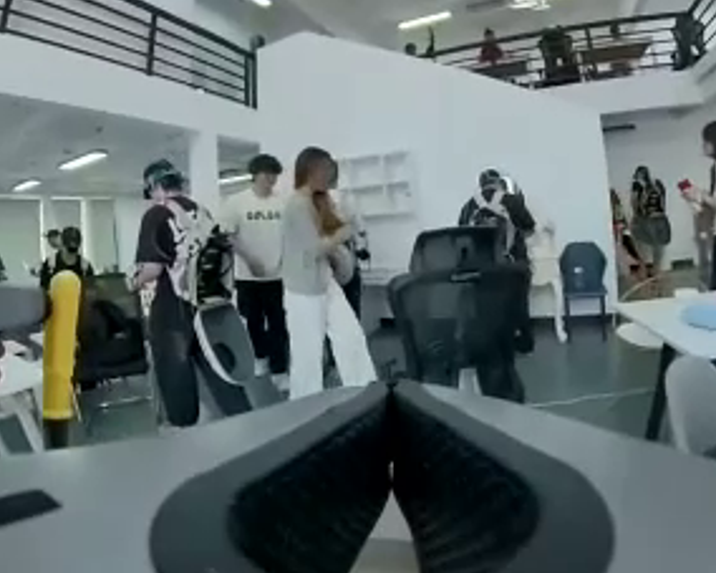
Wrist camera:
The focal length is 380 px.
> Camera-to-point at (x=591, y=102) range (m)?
roughly 3.94 m
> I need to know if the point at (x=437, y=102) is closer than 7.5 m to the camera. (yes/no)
yes
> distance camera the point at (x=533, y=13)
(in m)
roughly 5.63 m
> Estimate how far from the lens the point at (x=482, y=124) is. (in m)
roughly 3.33 m
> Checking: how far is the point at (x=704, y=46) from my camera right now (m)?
roughly 3.30 m
